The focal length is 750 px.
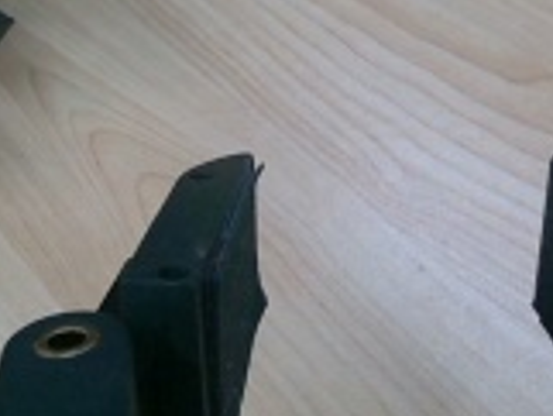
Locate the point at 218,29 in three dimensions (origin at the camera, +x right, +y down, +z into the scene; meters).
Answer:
(-0.022, -0.070, 0.293)

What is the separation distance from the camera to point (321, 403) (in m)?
0.204

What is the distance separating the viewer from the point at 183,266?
0.077m

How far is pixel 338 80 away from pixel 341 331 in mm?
98

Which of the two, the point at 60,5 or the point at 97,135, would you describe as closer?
the point at 97,135

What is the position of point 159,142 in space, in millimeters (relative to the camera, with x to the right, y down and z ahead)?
(-40, -23, 265)

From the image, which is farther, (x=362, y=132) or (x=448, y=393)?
(x=362, y=132)

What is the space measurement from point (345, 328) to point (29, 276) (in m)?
0.102

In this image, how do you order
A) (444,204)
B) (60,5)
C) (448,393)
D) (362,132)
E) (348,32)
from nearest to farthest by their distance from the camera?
(448,393)
(444,204)
(362,132)
(348,32)
(60,5)

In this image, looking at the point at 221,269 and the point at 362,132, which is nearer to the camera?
the point at 221,269

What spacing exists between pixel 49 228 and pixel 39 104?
0.191 ft

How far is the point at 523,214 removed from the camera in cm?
22.5

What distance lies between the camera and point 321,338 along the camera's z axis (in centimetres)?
21.4

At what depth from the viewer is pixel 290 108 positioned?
0.265m

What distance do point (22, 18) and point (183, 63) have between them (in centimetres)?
8.0

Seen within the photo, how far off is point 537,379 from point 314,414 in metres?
0.061

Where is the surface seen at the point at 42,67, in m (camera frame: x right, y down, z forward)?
(-0.090, -0.055, 0.297)

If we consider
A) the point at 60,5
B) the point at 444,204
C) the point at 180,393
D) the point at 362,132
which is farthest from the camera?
the point at 60,5

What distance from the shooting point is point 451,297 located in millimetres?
215

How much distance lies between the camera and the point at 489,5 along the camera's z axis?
0.914ft

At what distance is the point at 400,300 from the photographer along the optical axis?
8.54 inches

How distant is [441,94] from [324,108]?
41 millimetres

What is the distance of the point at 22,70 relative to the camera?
29.7cm
